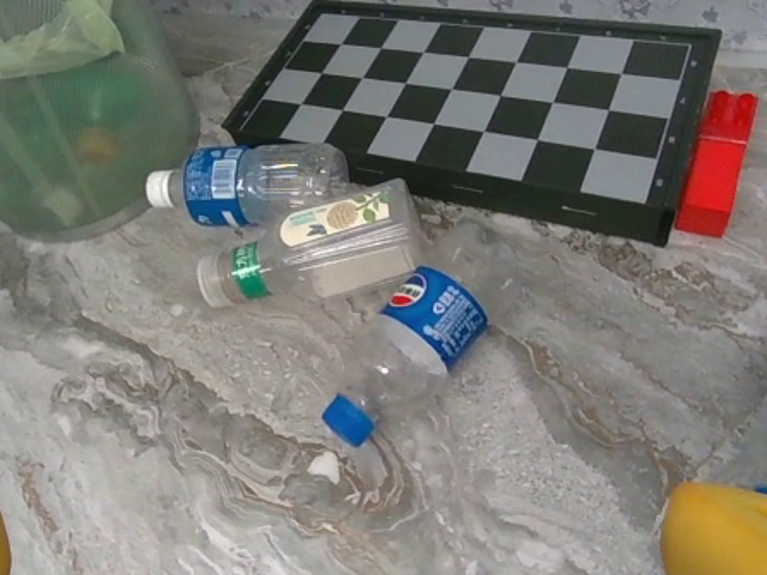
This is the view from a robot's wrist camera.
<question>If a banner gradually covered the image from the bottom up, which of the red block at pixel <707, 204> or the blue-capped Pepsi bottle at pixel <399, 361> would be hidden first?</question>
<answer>the blue-capped Pepsi bottle</answer>
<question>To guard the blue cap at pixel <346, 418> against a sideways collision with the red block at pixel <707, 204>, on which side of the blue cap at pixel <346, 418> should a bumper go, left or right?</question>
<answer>right</answer>
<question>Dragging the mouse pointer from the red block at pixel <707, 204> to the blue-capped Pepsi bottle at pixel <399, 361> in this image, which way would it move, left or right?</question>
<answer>left</answer>
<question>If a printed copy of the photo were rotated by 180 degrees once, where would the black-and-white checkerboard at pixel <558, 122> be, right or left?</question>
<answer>left</answer>
